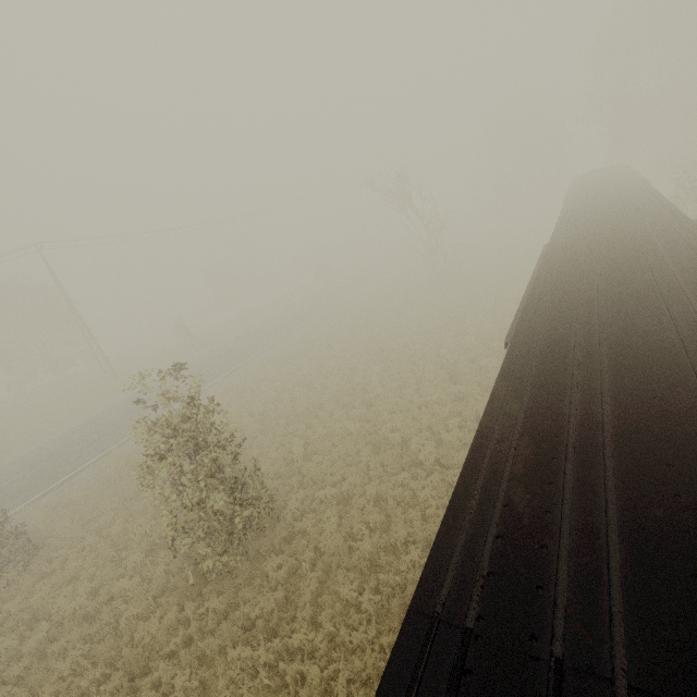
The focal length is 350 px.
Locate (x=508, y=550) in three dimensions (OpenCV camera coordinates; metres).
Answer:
(1.28, 1.62, 2.79)

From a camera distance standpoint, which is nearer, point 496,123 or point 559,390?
point 559,390

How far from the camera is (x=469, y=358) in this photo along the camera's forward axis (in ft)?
55.9

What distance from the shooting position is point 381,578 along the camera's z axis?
841cm

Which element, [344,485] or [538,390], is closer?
[538,390]

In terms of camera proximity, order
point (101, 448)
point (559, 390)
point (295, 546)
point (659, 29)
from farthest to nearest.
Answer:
point (659, 29) > point (101, 448) > point (295, 546) > point (559, 390)

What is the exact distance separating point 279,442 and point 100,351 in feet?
79.4

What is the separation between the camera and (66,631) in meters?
9.27

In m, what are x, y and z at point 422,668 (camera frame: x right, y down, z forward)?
(0.49, 2.12, 2.31)

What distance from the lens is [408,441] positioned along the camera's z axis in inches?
508

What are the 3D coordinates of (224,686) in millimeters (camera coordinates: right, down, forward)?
(-2569, 7027, 7242)

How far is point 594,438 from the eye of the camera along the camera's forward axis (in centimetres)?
346

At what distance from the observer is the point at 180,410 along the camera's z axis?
1004cm

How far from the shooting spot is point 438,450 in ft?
36.8

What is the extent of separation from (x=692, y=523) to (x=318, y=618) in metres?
8.06

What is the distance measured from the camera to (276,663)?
7258mm

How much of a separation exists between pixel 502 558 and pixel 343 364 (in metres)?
16.8

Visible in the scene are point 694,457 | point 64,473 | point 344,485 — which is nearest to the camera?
point 694,457

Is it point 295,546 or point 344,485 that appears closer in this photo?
point 295,546

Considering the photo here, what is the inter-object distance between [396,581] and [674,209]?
13.8 m
